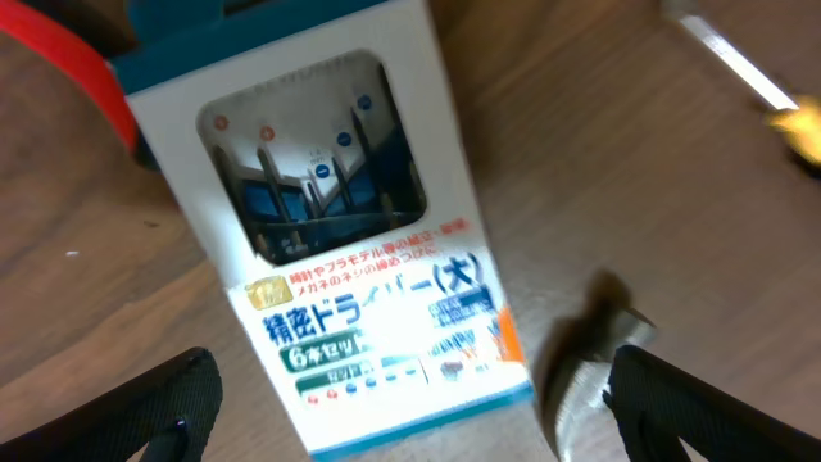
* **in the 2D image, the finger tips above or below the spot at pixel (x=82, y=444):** above
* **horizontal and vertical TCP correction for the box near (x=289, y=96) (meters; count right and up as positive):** [-0.033, +0.057]
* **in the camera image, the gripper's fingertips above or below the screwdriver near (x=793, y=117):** below
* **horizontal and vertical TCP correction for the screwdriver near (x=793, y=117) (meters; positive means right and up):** [+0.117, +0.050]
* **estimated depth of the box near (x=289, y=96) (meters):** 0.116
